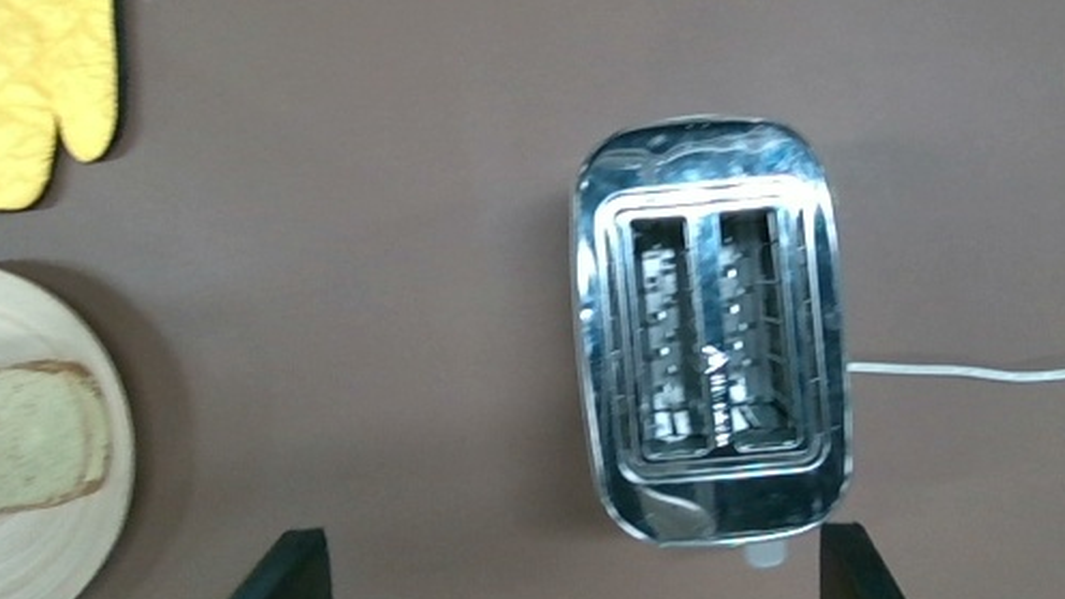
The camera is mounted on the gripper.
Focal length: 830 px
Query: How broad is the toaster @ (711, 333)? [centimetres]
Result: 15.5
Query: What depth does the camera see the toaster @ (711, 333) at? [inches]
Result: 19.2
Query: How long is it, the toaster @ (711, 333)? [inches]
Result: 9.8
